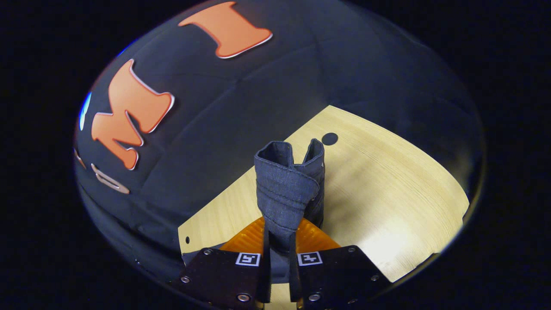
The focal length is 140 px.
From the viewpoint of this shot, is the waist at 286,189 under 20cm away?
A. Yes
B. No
A
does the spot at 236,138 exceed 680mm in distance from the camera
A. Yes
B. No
B
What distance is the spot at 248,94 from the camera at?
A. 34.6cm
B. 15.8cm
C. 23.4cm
A
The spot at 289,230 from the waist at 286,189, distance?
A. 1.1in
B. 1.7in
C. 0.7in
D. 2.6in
B
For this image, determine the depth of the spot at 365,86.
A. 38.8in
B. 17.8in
B
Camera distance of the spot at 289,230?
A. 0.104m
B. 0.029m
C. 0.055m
A
